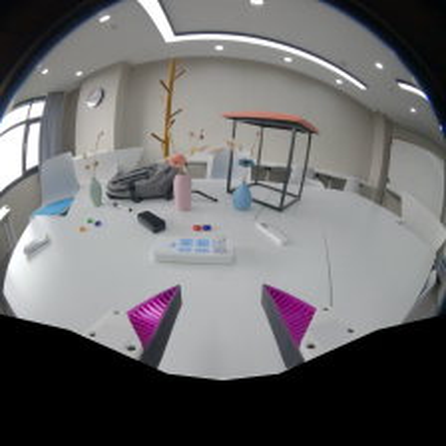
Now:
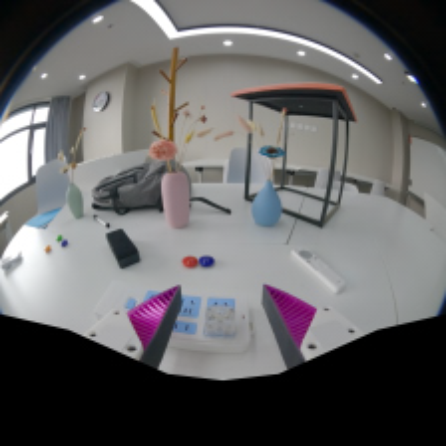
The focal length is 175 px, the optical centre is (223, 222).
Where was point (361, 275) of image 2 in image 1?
[302, 239]
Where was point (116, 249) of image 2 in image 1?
[151, 221]
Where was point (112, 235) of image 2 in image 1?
[143, 214]
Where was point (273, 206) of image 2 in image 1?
[246, 197]
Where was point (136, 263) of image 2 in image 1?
[163, 230]
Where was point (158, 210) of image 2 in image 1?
[165, 199]
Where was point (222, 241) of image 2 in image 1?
[213, 218]
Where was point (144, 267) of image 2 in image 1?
[169, 232]
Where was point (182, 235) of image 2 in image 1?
[187, 215]
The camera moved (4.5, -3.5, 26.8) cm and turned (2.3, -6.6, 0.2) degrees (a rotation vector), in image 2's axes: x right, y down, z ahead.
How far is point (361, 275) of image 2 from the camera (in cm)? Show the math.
Match in image 1: (302, 239)
Lens distortion: too large to triangulate
Depth by eye: about 27.9 cm
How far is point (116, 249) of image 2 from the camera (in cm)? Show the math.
Match in image 1: (151, 221)
Lens distortion: too large to triangulate
Depth by eye: about 31.9 cm
